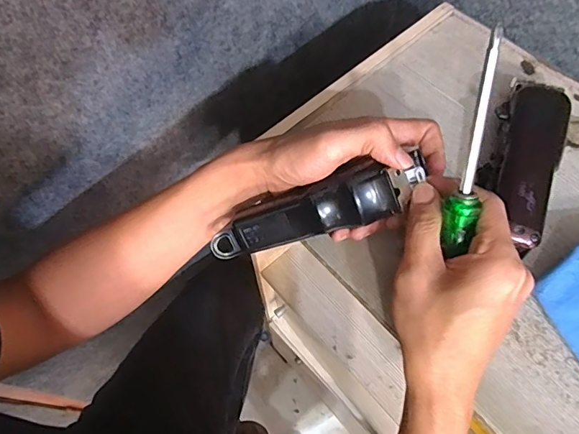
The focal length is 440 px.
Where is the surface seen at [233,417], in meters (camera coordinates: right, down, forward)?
(-0.103, 0.365, 0.796)

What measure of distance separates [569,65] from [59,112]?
0.51m

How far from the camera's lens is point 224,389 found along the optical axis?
2.150ft

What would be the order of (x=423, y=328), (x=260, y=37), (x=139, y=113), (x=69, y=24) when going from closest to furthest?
(x=423, y=328), (x=69, y=24), (x=139, y=113), (x=260, y=37)

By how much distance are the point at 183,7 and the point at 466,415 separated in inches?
16.12

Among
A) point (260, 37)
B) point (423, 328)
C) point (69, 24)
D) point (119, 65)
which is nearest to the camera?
point (423, 328)

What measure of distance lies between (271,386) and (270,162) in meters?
0.96

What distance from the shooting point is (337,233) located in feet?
1.16

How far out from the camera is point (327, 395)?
3.693 feet

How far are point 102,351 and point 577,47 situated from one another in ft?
2.72

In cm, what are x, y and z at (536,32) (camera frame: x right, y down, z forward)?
(25.4, -19.1, 47.7)

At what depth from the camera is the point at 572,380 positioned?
32.5 centimetres

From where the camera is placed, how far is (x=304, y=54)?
0.61m

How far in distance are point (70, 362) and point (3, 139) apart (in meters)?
0.52

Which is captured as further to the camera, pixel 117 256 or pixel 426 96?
pixel 426 96

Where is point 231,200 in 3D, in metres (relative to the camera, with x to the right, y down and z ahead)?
(-0.050, -0.014, 0.373)

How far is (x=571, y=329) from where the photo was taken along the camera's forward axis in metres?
0.33

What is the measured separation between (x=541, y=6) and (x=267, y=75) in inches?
12.06

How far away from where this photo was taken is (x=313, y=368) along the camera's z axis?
861 mm

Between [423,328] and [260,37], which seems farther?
[260,37]

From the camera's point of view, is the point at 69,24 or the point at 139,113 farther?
the point at 139,113

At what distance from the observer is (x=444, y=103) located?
17.24 inches

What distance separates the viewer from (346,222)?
351 millimetres
